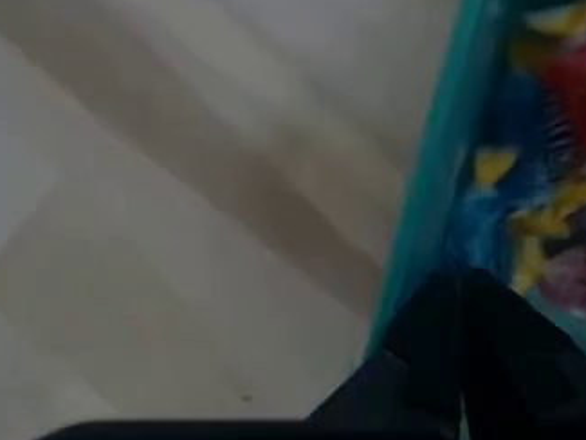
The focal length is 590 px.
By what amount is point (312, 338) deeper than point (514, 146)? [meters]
0.041
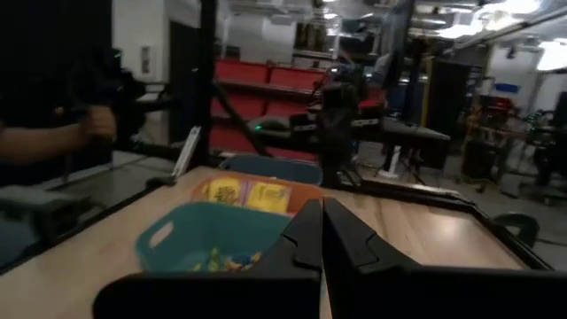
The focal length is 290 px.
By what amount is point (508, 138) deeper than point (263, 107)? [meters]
1.543
